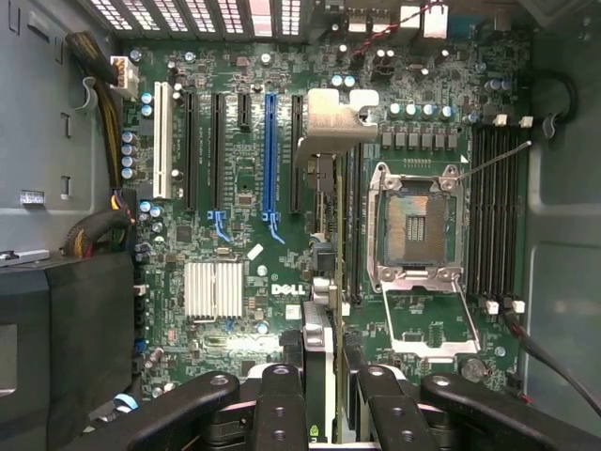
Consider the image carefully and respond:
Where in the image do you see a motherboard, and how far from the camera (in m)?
(236,283), 0.284 m

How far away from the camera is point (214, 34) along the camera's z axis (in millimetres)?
275

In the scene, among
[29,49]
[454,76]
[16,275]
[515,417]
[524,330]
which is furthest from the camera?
[454,76]

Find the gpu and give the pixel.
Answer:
(332, 132)

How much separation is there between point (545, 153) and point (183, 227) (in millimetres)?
287

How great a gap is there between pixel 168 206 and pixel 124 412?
0.483 ft

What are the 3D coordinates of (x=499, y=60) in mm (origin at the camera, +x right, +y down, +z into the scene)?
(160, -136, 293)

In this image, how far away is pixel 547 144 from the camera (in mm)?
282

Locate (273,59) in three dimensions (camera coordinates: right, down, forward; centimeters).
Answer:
(-2.0, -13.3, 28.7)

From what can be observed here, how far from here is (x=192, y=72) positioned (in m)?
0.286

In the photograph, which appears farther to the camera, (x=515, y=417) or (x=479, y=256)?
(x=479, y=256)

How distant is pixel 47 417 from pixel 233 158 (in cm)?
19.7

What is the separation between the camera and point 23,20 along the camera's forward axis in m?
0.189

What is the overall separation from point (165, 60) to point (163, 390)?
0.851ft

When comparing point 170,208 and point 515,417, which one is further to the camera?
point 170,208

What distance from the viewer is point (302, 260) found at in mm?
293

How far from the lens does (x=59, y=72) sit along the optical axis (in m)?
0.218

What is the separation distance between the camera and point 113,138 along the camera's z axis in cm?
27.3

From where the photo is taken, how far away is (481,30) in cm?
28.3
